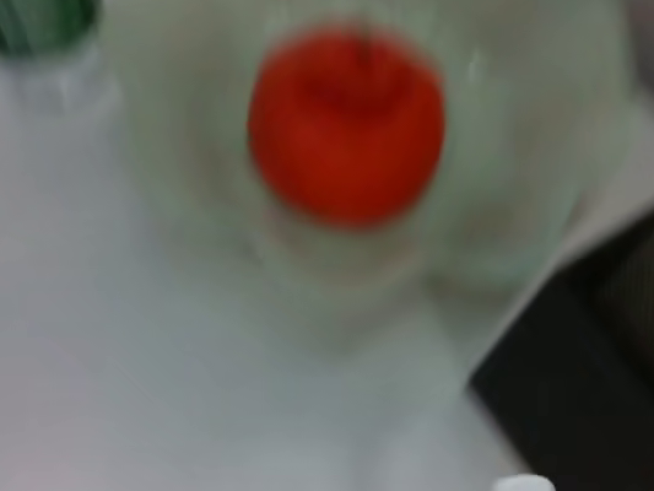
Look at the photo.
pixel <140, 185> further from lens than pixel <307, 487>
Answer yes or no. yes
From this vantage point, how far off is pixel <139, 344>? ~31.5 cm
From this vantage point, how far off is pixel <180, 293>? ~32.6 cm
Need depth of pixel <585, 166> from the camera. ~31.7 cm
